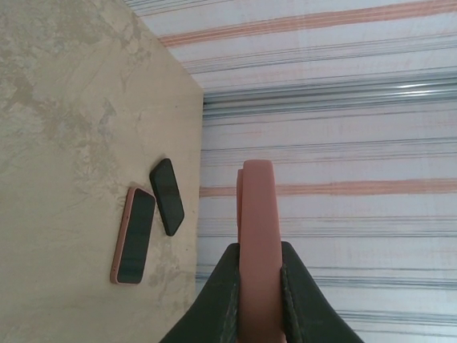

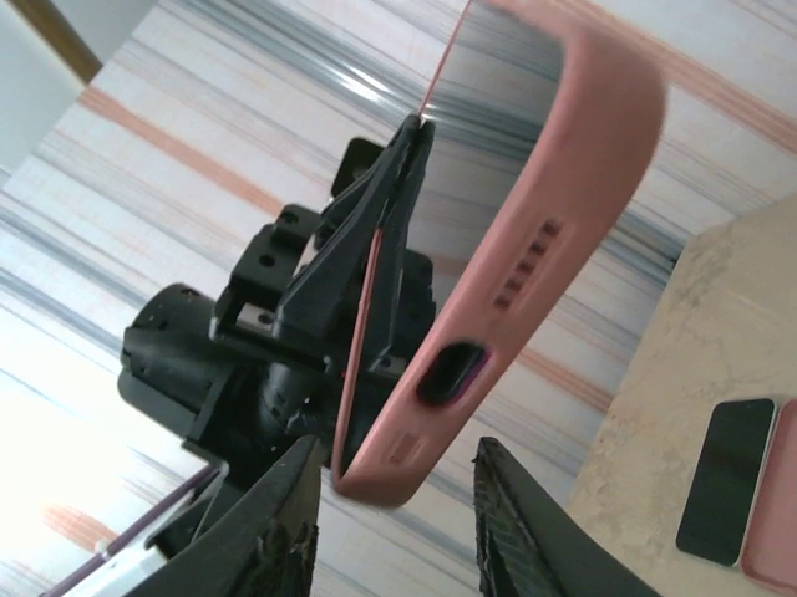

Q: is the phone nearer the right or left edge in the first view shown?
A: left
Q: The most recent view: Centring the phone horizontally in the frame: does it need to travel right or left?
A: left
